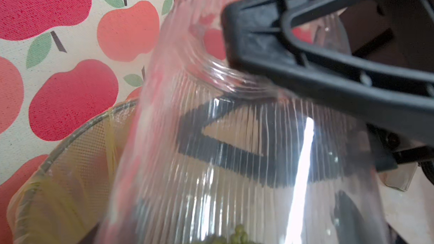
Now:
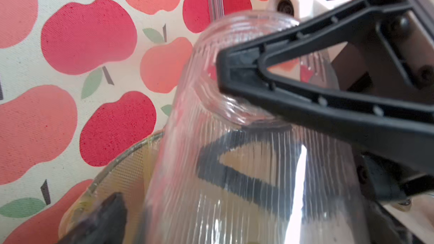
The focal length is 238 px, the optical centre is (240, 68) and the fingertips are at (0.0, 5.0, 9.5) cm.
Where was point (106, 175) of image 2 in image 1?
[61, 152]
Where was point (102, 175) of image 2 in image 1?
[57, 152]
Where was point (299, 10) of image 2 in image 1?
out of view
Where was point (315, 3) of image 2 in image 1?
out of view
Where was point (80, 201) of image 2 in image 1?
[31, 181]
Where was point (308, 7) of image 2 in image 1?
out of view
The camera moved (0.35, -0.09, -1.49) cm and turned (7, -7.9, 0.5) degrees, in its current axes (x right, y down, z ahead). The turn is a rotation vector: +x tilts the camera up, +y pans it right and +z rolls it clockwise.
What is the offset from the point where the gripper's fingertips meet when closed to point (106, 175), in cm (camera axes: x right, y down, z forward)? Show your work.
Same point in image 1: (61, 152)
Lens distortion: small
Corrected for the turn = (61, 152) rotated by (-7, 7.9, -0.5) degrees = (101, 178)
Disparity in x = 101 − 106 = -5 px, too small to triangulate
Estimated depth ≈ 29.4 cm
Right of the camera ≈ -16.5 cm
Down from the camera ≈ 12.4 cm
Offset = (right, down, depth) − fingertips = (-16.5, 12.4, 29.4) − (0.0, 5.0, 9.5) = (-16.5, 7.4, 19.9) cm
Between the fingers? no
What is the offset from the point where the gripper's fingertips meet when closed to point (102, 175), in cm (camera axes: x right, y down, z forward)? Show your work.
Same point in image 1: (57, 152)
Lens distortion: small
Corrected for the turn = (57, 152) rotated by (-7, 7.9, -0.5) degrees = (98, 178)
Disparity in x = 98 − 102 = -4 px, too small to triangulate
Estimated depth ≈ 29.0 cm
Right of the camera ≈ -16.7 cm
Down from the camera ≈ 12.2 cm
Offset = (right, down, depth) − fingertips = (-16.7, 12.2, 29.0) − (0.0, 5.0, 9.5) = (-16.7, 7.2, 19.5) cm
Between the fingers? no
